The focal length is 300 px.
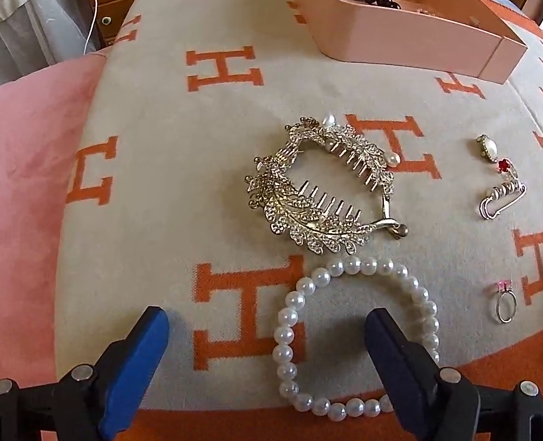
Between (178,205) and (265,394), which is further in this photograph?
(178,205)

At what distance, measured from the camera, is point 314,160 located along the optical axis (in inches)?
5.84

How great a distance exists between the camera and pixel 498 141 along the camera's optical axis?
0.538 ft

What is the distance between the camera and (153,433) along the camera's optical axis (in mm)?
96

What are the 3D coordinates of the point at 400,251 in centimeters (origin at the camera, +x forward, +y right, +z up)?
(13.1, 6.0, -1.4)

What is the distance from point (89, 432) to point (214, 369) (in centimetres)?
6.7

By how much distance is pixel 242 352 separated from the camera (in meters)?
0.113

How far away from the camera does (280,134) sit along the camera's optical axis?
0.507ft

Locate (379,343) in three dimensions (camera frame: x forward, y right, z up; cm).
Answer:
(9.7, 3.9, -4.3)

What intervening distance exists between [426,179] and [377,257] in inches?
2.19

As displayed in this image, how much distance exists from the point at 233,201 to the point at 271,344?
0.214 ft

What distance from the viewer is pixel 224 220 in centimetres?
13.5

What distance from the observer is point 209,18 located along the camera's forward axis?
204 millimetres

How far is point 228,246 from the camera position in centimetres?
13.0

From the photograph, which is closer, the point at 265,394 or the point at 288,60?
the point at 265,394

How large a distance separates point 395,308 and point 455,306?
33mm

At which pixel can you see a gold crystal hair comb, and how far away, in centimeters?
(313, 190), 13.9 centimeters

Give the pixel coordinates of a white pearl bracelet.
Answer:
[304, 294]

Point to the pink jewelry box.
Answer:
[393,26]
